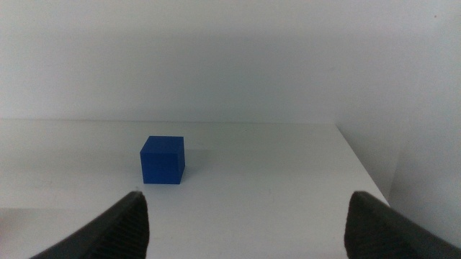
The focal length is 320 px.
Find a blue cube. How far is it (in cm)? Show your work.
Pixel: (163, 160)
Edge pixels: (162, 136), (162, 183)
Span in the image = 183 - 136 = 47 px
Actual span: about 6.9 cm
Depth = focal length * actual span / span in the image = 320 * 6.9 / 47 = 47.0 cm
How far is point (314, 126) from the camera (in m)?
0.651
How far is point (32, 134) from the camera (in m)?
0.599
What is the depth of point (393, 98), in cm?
63.2
